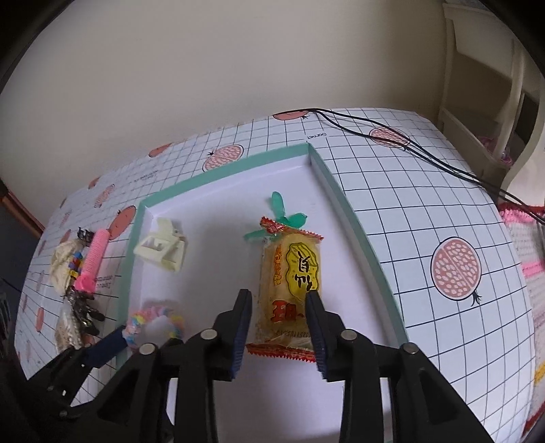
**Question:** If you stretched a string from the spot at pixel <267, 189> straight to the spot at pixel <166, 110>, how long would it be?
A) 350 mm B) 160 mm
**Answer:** A

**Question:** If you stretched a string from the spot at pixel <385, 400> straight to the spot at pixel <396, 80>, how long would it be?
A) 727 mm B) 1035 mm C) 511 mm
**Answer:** C

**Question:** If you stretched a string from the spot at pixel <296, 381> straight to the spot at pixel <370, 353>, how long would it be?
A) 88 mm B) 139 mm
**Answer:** A

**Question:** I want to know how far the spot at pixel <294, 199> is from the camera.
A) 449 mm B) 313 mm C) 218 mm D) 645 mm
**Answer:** C

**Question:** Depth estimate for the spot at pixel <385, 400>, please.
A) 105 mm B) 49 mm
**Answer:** A

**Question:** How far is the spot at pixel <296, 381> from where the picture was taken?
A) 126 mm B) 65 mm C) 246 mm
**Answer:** A

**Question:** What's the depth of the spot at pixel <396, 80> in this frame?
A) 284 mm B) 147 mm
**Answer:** A

